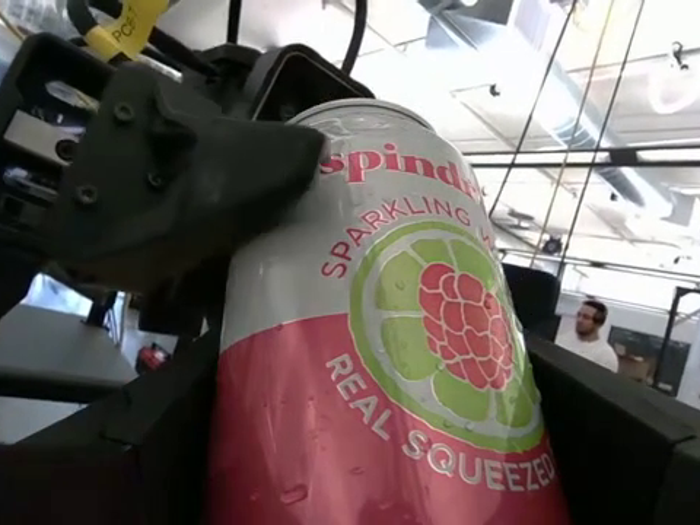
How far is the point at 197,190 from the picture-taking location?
0.104 m

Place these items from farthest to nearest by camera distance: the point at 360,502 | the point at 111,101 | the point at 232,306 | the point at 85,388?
the point at 85,388 > the point at 111,101 > the point at 232,306 > the point at 360,502

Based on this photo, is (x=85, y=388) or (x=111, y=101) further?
(x=85, y=388)

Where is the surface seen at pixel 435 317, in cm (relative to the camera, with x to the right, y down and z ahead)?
(1.4, 0.9, 8.0)

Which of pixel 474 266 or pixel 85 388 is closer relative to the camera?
pixel 474 266

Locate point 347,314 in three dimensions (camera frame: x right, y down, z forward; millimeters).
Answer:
(0, 8, 78)

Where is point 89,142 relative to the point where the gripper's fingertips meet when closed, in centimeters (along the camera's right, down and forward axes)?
(-7.5, -5.1, 1.3)

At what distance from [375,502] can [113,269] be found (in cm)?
9.3

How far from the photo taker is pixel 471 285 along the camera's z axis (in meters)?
0.087

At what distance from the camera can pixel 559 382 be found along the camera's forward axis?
0.275 feet

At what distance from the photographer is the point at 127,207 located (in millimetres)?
126

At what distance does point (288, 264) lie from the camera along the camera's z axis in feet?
0.280

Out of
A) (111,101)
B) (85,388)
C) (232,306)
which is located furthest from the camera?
(85,388)

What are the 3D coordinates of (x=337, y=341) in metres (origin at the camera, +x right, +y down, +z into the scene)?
(-0.002, 0.013, 0.075)

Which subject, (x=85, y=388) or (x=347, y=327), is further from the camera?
(x=85, y=388)

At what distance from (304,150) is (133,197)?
0.209ft

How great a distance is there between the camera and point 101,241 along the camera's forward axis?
0.122 meters

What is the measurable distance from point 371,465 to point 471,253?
0.149 feet

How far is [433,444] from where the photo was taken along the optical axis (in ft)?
0.225

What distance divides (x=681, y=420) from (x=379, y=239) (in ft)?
0.169

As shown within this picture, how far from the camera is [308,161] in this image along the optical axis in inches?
3.49

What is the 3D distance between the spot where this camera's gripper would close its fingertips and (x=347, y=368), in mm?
37

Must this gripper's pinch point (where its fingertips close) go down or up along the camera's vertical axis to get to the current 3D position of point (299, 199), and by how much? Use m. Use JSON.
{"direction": "up", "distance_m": 0.031}

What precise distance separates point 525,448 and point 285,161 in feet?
0.211

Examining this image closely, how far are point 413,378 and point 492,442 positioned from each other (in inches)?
0.59

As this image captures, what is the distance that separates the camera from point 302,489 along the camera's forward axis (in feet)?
0.211

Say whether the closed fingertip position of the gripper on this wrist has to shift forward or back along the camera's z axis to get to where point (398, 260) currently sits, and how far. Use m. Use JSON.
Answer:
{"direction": "back", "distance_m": 0.026}
